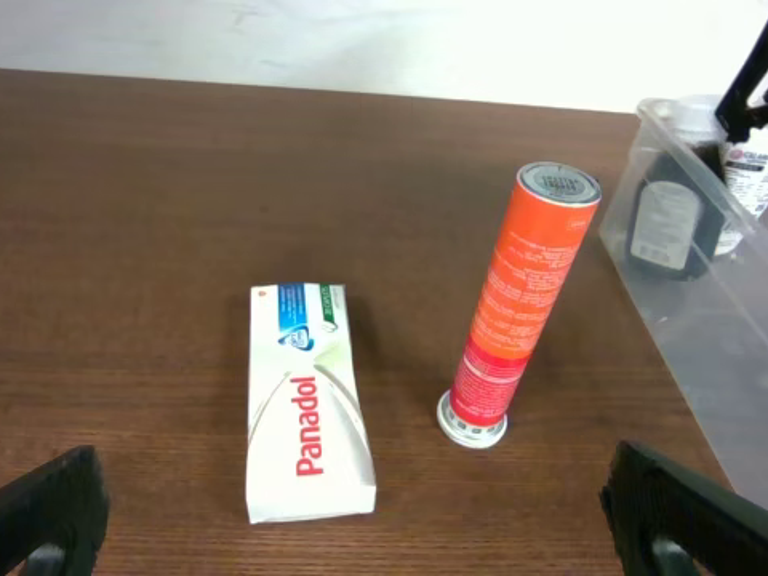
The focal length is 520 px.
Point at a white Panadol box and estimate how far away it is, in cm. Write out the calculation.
Location: (308, 450)
Edge pixels: (248, 404), (357, 399)
Apparent span = √((357 − 248)² + (404 − 399)²) = 109 px
Real span ≈ 4.7 cm
Depth = focal length × real span / apparent span = 520 × 4.7 / 109 = 22.4 cm
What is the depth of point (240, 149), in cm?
45.1
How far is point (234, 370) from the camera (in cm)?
27.4
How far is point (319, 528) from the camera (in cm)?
21.6
